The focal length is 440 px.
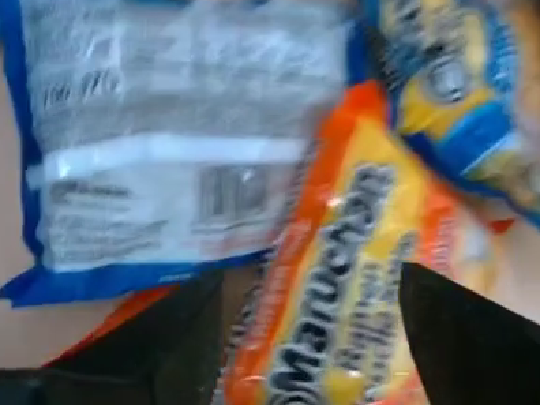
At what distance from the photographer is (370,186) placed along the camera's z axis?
0.153 metres

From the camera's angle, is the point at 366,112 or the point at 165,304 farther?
the point at 366,112

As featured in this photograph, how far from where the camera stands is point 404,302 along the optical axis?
0.103 metres

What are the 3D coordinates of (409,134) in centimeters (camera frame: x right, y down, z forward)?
(6.2, -3.0, 19.5)

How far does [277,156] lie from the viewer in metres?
0.156

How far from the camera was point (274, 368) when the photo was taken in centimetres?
13.5

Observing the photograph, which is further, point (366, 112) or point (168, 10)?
point (366, 112)

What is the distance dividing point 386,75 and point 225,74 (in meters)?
0.079

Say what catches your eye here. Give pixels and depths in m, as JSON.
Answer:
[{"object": "orange packet", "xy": [349, 334], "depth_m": 0.142}]

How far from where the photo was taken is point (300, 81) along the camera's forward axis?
0.161m

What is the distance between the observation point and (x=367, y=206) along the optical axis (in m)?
0.151

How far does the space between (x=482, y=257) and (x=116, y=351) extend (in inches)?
6.13

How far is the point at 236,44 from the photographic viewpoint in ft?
0.483

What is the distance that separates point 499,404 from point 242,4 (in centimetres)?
13.6

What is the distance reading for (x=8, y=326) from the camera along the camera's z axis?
15.0cm

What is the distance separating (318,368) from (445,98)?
12.4cm

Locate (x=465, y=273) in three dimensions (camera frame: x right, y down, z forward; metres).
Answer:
(0.075, 0.027, 0.169)

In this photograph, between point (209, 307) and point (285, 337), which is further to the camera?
point (285, 337)
